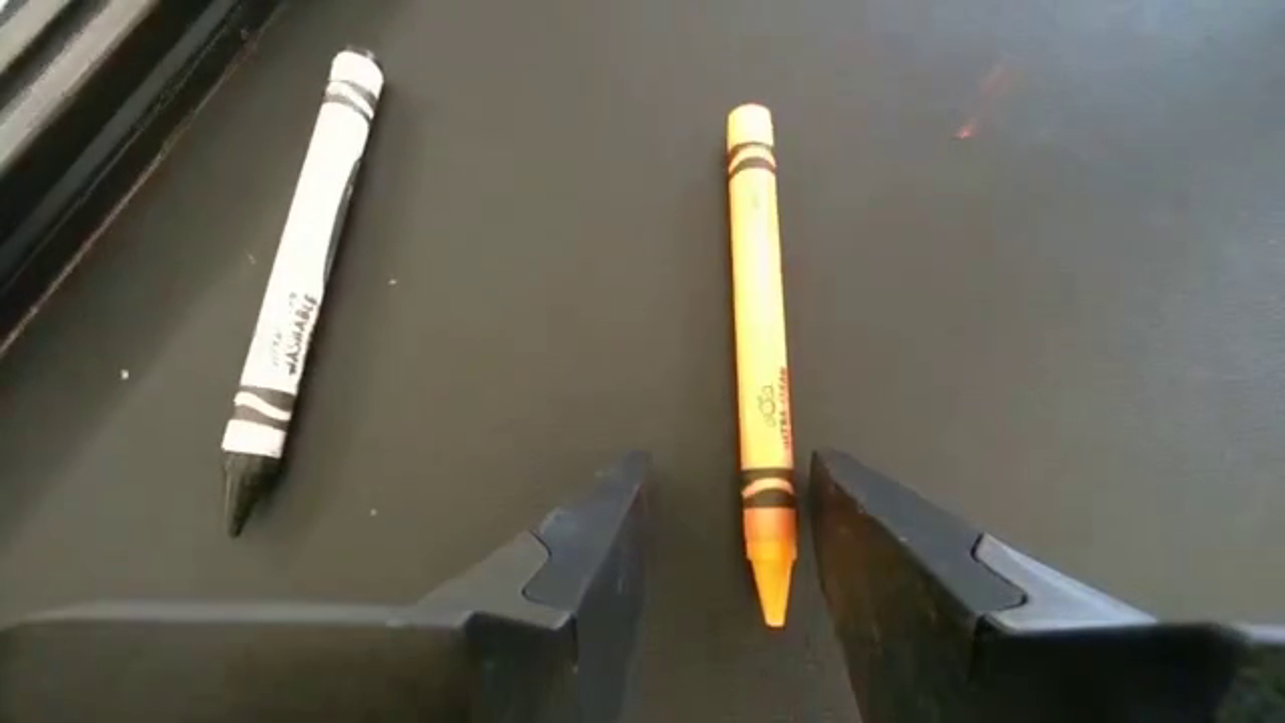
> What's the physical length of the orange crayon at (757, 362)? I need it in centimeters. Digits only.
9.4
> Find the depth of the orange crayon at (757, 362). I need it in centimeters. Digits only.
11.0
